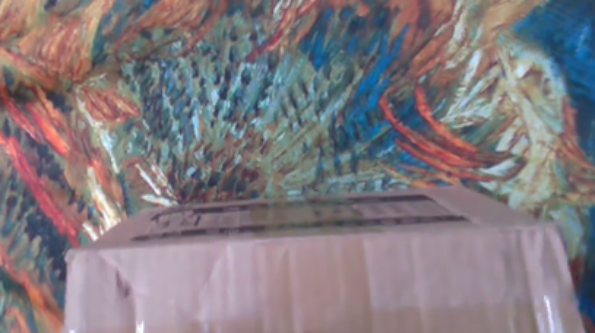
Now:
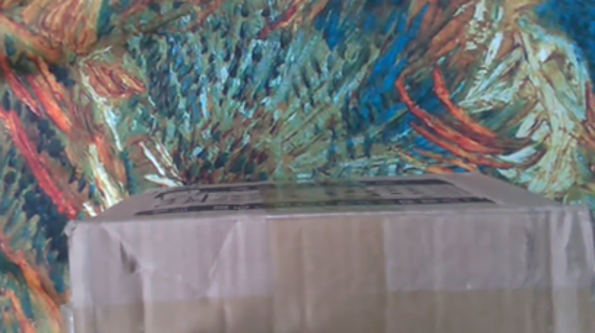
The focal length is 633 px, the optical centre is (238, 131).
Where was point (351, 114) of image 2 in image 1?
[338, 133]
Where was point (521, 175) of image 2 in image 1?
[502, 187]
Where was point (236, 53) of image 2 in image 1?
[225, 76]
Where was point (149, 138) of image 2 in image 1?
[145, 159]
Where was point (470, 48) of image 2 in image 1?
[449, 67]
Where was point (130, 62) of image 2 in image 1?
[125, 87]
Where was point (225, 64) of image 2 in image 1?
[216, 88]
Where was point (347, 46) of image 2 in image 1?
[332, 67]
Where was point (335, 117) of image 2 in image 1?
[322, 136]
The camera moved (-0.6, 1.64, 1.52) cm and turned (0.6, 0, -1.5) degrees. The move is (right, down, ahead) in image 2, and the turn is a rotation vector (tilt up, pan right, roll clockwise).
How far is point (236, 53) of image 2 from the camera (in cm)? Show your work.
Match in image 1: (225, 76)
Lens distortion: small
Without the rotation = (225, 76) rotated by (-0.6, 0, 1.5) degrees = (226, 82)
Shift in y = 82 - 53 = 29 px
Pixels from centre = 82 - 131 = -49 px
Depth = (focal length * move down - pixels from centre * move ahead) / shift = (633 * 1.64 - (-49) * 1.52) / 29 = (1038.12 - (-74.48)) / 29 = 1112.6 / 29 = 38.4 cm
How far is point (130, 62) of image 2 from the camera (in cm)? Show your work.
Match in image 1: (125, 87)
Lens distortion: small
Without the rotation = (125, 87) rotated by (-0.6, 0, 1.5) degrees = (126, 91)
Shift in y = 91 - 62 = 29 px
Pixels from centre = 91 - 131 = -40 px
Depth = (focal length * move down - pixels from centre * move ahead) / shift = (633 * 1.64 - (-40) * 1.52) / 29 = (1038.12 - (-60.8)) / 29 = 1098.92 / 29 = 37.9 cm
